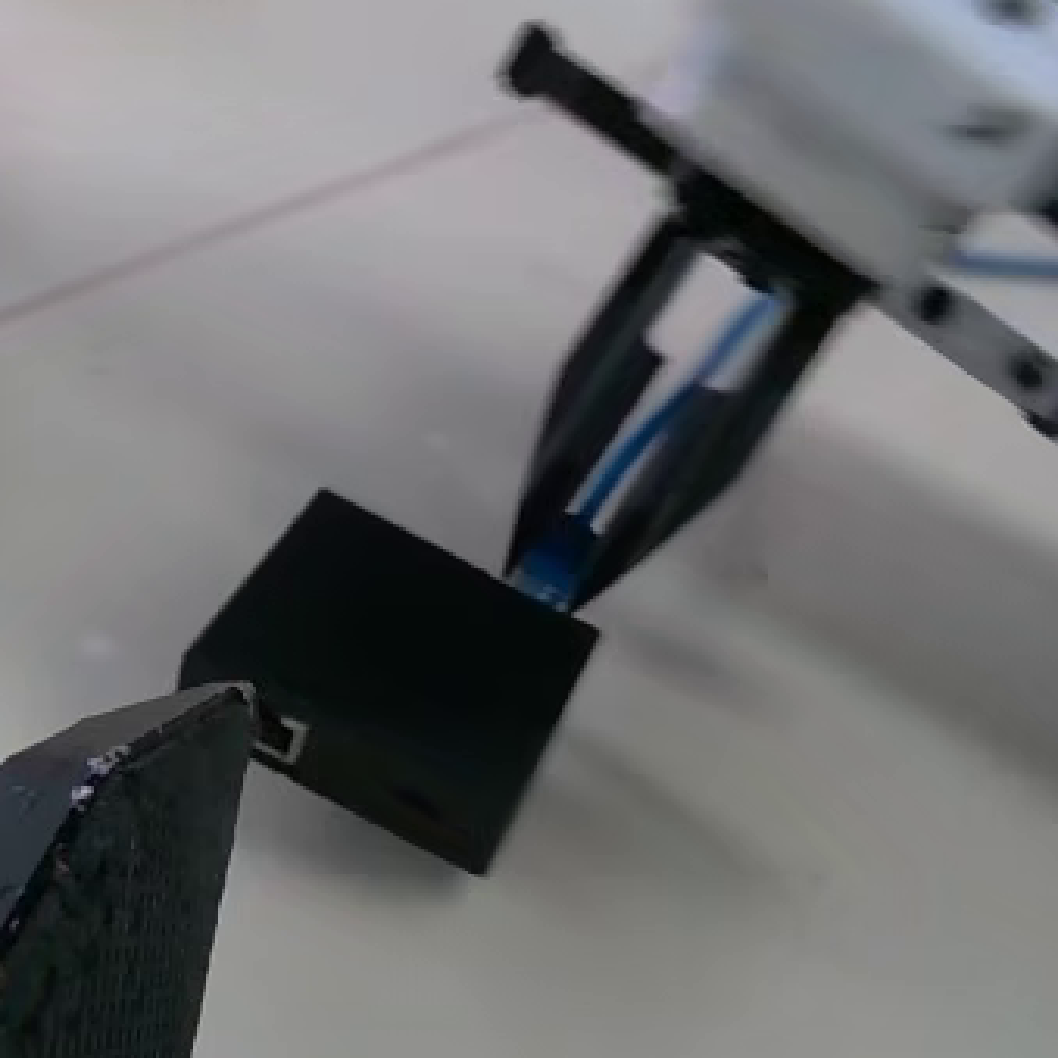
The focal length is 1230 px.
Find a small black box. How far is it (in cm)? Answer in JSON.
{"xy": [413, 678], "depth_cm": 18.6}
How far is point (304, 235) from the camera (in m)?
0.316
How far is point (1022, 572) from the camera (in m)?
0.276
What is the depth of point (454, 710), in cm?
18.4
